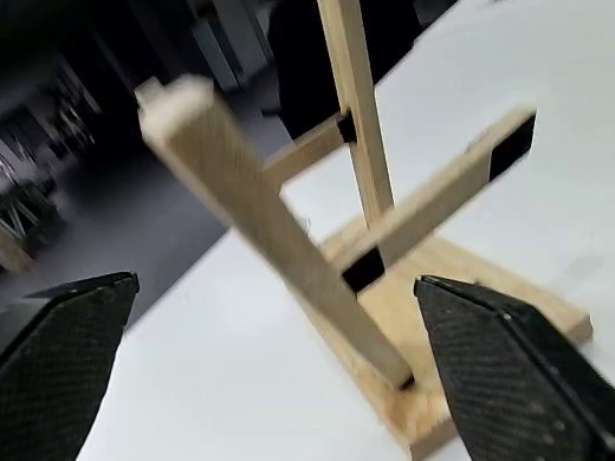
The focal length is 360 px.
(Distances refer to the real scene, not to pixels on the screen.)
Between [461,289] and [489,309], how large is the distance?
1.1 cm

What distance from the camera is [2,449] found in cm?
6.7

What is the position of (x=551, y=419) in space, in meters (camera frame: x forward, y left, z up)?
(0.070, -0.048, -0.037)

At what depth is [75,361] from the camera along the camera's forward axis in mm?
71

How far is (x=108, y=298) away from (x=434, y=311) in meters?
0.083

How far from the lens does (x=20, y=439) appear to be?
68mm

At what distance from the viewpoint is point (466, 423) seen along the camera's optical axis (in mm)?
82

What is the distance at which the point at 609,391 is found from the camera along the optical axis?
7.1 centimetres

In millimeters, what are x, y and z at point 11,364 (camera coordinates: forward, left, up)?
(63, 57, -26)

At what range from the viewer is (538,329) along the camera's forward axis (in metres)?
0.071

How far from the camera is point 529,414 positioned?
71 mm

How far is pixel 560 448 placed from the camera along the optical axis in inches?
2.74

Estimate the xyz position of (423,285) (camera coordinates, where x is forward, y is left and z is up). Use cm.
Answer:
(9.9, -3.2, -1.5)

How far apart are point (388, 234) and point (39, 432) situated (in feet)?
0.420

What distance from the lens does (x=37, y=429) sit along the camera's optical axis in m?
0.068
